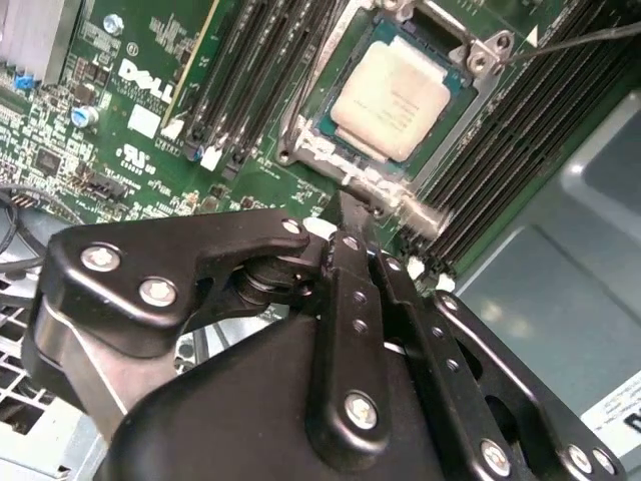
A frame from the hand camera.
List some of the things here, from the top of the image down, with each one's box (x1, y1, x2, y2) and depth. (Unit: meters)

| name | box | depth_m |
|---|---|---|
| silver metal heatsink | [0, 0, 82, 84] | 0.167 |
| green motherboard | [0, 0, 611, 222] | 0.191 |
| black RAM slot | [227, 0, 305, 143] | 0.169 |
| black RAM slot | [202, 0, 270, 132] | 0.176 |
| black RAM slot | [189, 0, 255, 141] | 0.170 |
| black cable | [285, 0, 344, 148] | 0.169 |
| black RAM slot | [239, 7, 332, 155] | 0.172 |
| blue capacitor | [71, 106, 99, 128] | 0.185 |
| black cable | [18, 212, 46, 257] | 0.218 |

